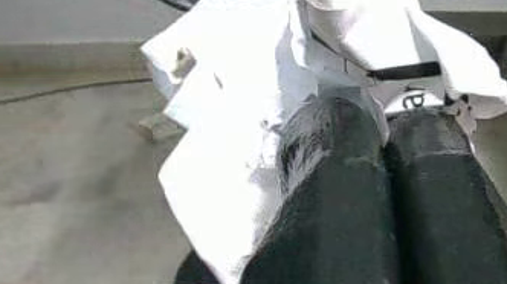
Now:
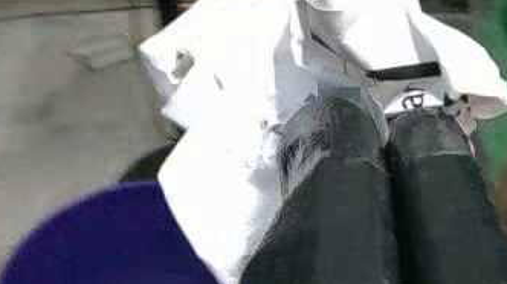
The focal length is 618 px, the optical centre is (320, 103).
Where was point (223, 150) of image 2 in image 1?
moved
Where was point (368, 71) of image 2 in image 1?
moved
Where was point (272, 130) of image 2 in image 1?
moved
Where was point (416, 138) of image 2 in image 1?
on the gripper
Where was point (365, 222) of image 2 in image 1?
on the gripper
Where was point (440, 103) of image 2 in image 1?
on the gripper
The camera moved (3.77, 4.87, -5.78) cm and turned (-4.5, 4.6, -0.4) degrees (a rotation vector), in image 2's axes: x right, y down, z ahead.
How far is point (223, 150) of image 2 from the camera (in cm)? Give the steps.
In image 1: it moved, so can't triangulate
Estimated depth ≈ 11.9 cm
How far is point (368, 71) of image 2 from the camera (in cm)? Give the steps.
In image 1: it moved, so can't triangulate
Estimated depth ≈ 10.6 cm
